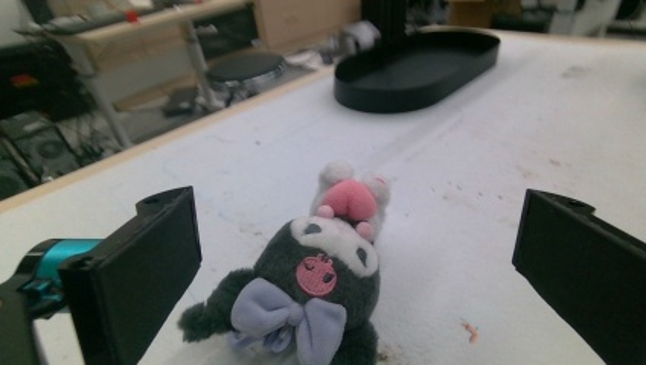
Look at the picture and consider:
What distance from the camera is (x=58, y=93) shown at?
206.6 centimetres

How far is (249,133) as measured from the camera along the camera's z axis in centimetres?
38.7

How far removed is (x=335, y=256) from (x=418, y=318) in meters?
0.066

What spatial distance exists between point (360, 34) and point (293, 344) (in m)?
2.452

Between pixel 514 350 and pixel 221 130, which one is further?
pixel 221 130

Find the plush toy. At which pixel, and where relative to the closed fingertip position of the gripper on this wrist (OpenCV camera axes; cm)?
(317, 286), offset (-1.2, 4.0, 3.7)

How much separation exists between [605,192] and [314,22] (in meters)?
3.181

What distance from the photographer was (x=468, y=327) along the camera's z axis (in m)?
0.175

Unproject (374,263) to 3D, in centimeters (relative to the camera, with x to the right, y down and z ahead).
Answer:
(2.6, 4.2, 16.8)

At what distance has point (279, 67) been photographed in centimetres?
125.4

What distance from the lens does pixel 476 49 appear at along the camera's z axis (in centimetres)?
53.0

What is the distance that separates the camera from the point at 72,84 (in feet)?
6.813

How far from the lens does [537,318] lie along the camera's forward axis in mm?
174

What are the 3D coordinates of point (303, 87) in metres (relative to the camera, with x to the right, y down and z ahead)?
(-0.028, -0.139, 0.484)

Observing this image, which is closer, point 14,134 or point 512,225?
point 512,225

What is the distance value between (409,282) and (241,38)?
2888 mm

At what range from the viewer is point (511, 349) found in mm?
164

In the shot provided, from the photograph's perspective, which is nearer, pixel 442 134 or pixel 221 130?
pixel 442 134
